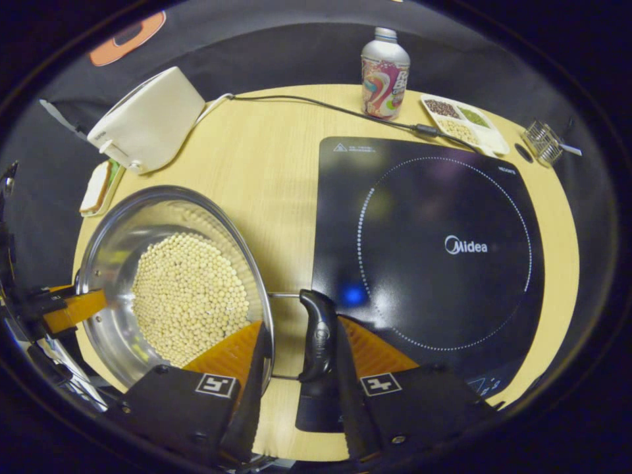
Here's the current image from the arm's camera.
What is the depth value of the point at x=380, y=203?
188 millimeters
Please tell me the depth of the point at x=259, y=189 as seen from the camera.
260 millimeters
How far from the camera would you say the point at x=265, y=99 is?
338 millimeters
What depth would a depth sensor at the camera report for the point at x=242, y=247?
149 millimeters
How far off is the point at x=174, y=259 from whoever took this picture?
212 millimeters
Guess how far the point at x=286, y=131 is from the lens.
293 millimeters
